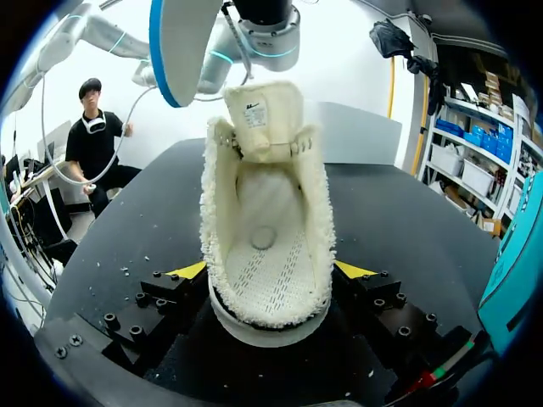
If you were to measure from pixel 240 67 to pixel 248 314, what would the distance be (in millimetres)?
1495

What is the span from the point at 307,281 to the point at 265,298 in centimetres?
2.4

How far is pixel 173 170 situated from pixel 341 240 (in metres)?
0.32

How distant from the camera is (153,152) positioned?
1306 mm

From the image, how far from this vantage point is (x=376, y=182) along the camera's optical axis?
0.31 meters

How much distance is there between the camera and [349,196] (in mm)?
250

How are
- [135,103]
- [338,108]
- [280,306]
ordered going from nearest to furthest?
1. [280,306]
2. [338,108]
3. [135,103]

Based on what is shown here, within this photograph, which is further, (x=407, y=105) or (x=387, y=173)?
(x=407, y=105)

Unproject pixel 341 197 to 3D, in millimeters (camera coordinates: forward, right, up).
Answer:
(247, 100, 6)

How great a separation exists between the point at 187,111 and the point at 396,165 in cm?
227.0

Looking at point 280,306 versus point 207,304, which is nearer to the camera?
point 280,306

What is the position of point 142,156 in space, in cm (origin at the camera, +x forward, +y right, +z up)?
(129.7, -118.8, 41.1)

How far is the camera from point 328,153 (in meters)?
0.39

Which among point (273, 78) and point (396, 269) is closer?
point (396, 269)

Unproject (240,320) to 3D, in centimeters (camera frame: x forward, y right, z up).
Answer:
(6.7, -1.4, -5.4)

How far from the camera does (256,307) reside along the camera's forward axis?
0.240 ft

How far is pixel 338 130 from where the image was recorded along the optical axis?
1.184 feet

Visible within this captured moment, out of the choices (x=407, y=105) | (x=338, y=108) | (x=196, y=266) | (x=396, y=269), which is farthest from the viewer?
(x=407, y=105)

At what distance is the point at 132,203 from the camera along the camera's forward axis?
0.20m

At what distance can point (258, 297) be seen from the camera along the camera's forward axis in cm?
7.9

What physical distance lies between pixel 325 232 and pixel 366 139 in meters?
0.41

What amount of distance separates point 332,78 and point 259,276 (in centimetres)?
166.4

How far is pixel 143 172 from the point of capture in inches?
12.03
